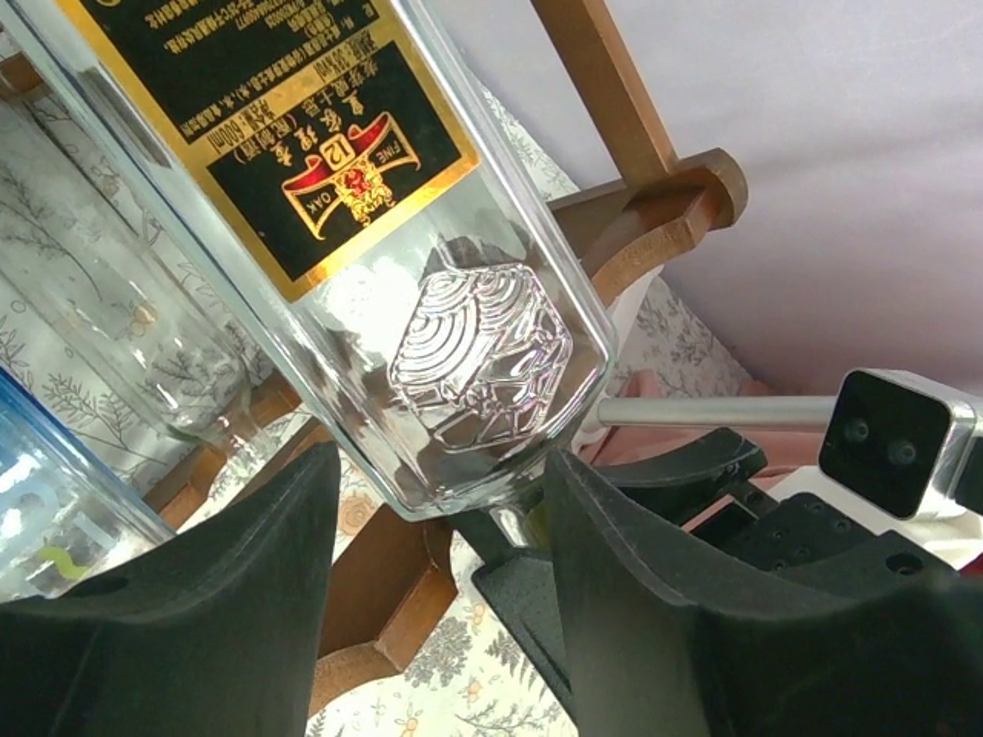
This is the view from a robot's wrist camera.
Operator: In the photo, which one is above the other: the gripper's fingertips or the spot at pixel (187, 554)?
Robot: In the photo, the gripper's fingertips are above the spot at pixel (187, 554).
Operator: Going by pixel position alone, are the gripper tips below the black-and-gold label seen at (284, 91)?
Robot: Yes.
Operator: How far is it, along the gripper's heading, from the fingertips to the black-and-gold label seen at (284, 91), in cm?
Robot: 2.8 cm ahead.
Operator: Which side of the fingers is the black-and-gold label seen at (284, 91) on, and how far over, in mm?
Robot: Something like 27 mm to the left.
